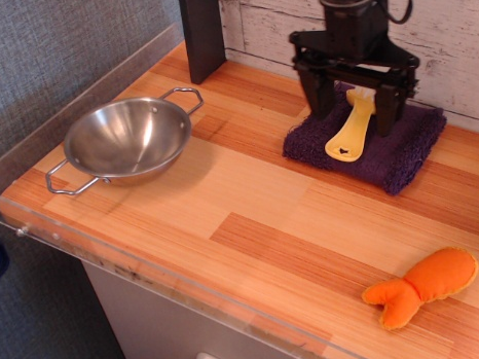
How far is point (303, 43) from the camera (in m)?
0.460
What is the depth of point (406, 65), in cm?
42.8
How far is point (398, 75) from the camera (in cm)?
43.9
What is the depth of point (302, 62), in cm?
46.9
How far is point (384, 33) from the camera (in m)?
0.459
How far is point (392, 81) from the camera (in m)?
0.440
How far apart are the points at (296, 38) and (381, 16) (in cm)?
6.6
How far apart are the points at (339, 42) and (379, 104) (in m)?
0.053
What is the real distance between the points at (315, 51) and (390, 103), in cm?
7.2
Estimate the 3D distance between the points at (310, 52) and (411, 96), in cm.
8.5
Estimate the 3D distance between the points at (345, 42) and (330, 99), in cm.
7.6
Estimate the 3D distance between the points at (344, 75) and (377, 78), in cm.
2.7
